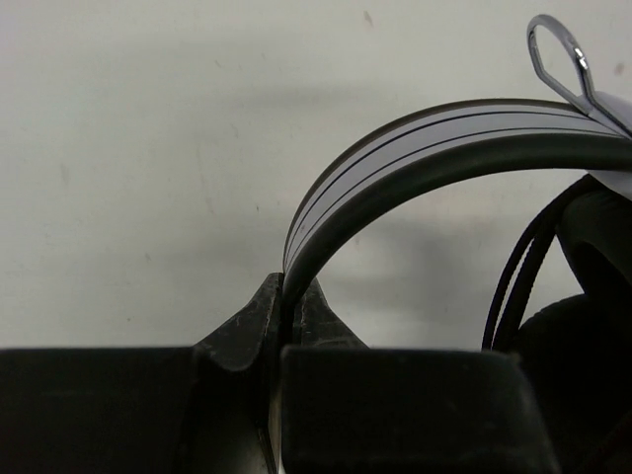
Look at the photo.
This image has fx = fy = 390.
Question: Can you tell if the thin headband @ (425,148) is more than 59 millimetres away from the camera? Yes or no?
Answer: yes

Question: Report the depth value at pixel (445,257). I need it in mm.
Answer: Estimated at 309 millimetres.

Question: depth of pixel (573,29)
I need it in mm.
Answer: Somewhere near 307 millimetres.

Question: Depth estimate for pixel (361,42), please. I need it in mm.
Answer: Its depth is about 308 millimetres.

